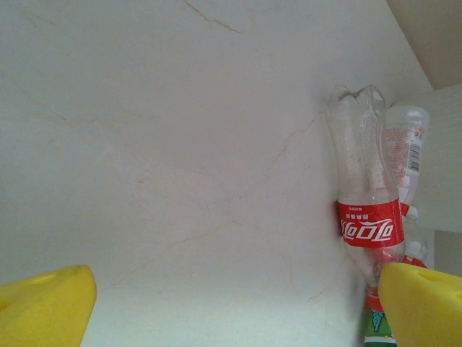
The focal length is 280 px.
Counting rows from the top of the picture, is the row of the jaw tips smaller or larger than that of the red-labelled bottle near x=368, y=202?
larger
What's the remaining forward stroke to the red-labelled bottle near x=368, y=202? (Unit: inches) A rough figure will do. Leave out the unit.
7
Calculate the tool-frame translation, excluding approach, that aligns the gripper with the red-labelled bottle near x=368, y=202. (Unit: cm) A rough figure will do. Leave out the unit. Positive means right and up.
13, -8
